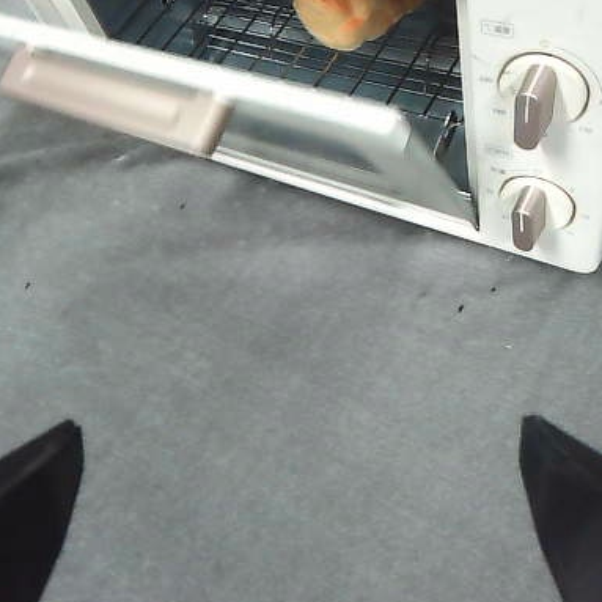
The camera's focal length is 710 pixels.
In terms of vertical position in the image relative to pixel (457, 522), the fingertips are further up.
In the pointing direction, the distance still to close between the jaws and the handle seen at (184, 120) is 22.9 centimeters.
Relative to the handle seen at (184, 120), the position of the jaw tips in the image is lower.
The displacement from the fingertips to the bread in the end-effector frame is 2.2 centimeters right, 6.5 centimeters up and 27.7 centimeters forward.
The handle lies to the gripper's left.
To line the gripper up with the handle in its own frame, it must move 1.8 centimeters up.
